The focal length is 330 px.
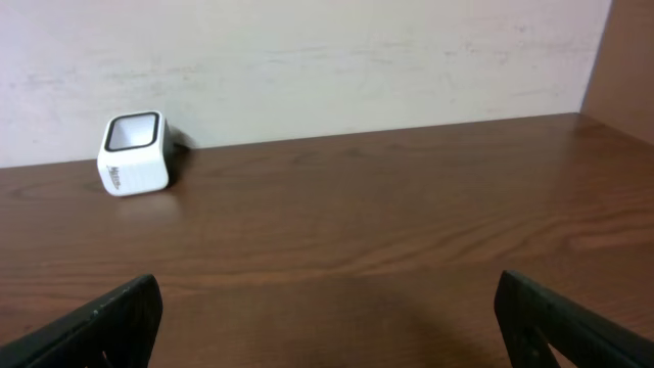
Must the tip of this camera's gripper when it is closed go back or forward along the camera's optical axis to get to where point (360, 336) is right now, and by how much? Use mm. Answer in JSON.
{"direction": "forward", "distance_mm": 166}

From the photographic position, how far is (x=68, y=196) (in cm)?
48.9

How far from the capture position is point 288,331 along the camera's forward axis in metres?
0.271

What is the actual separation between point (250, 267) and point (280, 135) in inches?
12.21

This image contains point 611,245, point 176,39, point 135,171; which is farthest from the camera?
point 176,39

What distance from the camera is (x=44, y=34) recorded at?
49.1cm

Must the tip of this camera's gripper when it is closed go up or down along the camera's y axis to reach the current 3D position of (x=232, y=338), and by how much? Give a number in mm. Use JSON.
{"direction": "down", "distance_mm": 92}

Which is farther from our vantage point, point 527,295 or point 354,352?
point 354,352

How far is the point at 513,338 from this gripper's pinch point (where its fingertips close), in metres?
0.053

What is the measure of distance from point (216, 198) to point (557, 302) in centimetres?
42.5

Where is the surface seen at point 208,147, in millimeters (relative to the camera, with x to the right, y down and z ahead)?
(-207, -63, 597)

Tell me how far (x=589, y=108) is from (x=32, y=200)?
36.29 inches

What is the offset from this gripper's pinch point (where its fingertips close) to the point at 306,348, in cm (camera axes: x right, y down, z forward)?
(-1.4, 9.4, 16.2)

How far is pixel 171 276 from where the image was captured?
333 mm

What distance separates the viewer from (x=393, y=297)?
0.951 ft

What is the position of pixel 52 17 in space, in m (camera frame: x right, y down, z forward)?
(-0.397, -0.241, 0.481)

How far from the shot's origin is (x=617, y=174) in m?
0.426

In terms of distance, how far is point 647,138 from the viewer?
1.600 feet

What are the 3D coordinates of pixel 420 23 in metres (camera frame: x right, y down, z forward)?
(0.150, -0.249, 0.514)

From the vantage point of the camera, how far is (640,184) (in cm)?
40.3

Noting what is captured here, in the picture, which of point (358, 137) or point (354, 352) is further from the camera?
point (358, 137)

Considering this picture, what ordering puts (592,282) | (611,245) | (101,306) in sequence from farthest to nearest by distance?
(611,245)
(592,282)
(101,306)

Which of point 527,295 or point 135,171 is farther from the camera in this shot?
point 135,171

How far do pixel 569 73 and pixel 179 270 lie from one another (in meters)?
0.679

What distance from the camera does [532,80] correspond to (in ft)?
1.872

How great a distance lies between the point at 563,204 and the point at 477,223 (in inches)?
4.37

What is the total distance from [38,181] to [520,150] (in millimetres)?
771
